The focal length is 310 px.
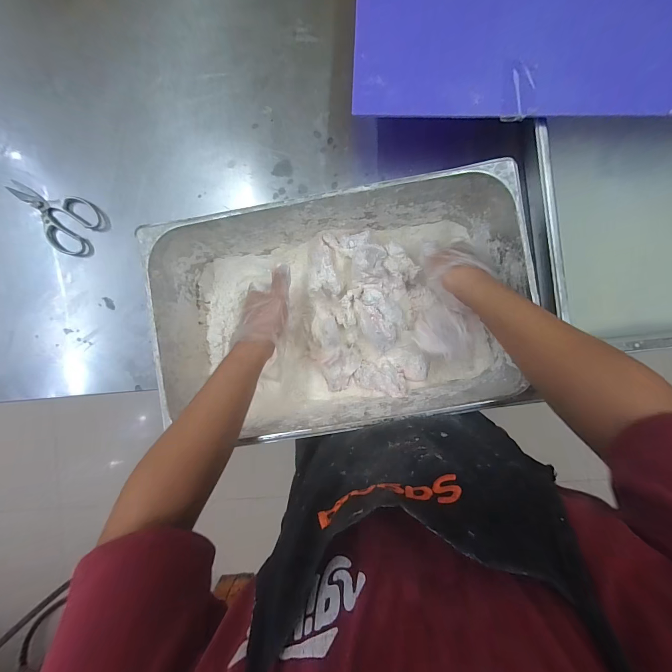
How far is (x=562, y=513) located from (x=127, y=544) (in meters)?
0.350

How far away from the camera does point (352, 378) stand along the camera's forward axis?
54.0 centimetres

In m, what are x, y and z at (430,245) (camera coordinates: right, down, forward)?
(0.143, -0.136, 0.475)

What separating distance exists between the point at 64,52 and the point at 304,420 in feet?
2.612

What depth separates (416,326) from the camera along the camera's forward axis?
0.496 metres

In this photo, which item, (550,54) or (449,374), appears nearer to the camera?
(449,374)

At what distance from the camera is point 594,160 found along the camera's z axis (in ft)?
1.763

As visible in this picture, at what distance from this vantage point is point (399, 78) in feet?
1.501

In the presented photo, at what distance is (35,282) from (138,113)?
41.3 centimetres

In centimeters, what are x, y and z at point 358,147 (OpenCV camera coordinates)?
(4.2, -34.1, 56.9)

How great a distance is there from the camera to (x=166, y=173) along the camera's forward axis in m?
0.594

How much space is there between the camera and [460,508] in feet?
0.746

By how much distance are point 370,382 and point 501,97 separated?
1.498 feet

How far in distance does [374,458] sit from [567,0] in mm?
881

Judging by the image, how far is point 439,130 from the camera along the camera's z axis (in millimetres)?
559

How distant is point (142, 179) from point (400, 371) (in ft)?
1.946

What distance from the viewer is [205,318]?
546 millimetres

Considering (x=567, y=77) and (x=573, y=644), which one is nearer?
(x=573, y=644)

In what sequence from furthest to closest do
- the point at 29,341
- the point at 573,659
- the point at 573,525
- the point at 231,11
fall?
the point at 29,341 > the point at 231,11 > the point at 573,525 > the point at 573,659

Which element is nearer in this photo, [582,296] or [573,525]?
[573,525]

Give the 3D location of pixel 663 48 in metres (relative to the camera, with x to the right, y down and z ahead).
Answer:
(0.560, -0.491, 0.538)

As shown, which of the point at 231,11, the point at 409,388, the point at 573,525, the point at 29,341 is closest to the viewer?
the point at 573,525

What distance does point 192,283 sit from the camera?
0.540 m
